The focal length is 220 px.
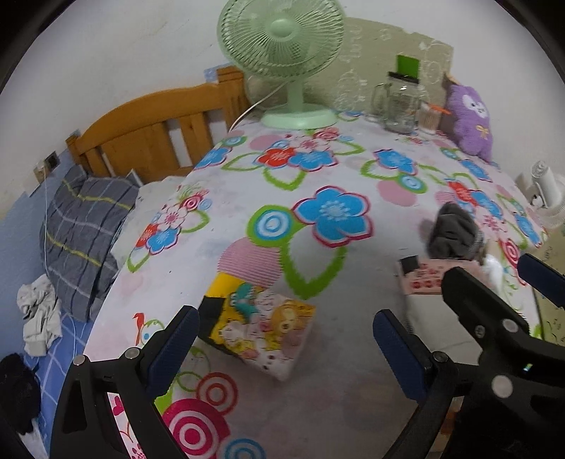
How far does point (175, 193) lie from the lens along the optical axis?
26.9 centimetres

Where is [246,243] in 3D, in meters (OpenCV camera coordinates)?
(-0.036, -0.004, 0.202)

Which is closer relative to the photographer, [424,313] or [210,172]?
[424,313]

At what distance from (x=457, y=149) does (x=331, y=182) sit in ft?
1.330

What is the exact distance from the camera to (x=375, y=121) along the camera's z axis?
434 mm

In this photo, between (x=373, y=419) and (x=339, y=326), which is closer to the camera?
(x=373, y=419)

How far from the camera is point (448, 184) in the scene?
0.844 feet

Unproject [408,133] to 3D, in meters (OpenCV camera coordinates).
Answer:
(0.278, -0.254, 0.383)

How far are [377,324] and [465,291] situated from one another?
51 millimetres

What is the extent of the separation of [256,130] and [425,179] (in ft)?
1.079

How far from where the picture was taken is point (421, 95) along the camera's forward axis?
1.291 feet

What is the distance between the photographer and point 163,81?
44.2cm

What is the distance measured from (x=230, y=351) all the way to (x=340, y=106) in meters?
0.603

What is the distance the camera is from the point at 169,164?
2.191 feet

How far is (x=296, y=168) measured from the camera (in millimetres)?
284

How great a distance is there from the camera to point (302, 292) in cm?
16.7
